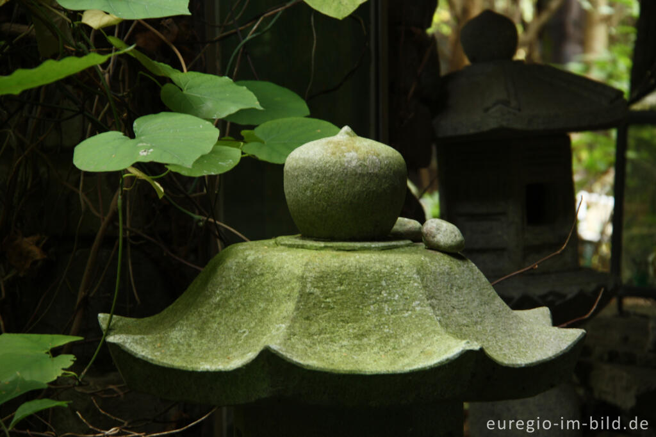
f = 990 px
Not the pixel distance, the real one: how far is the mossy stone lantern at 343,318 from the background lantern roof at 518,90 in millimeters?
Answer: 932
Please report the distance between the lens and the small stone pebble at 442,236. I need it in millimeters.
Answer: 877
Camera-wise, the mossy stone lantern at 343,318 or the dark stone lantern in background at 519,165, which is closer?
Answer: mossy stone lantern
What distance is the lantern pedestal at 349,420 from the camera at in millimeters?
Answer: 833
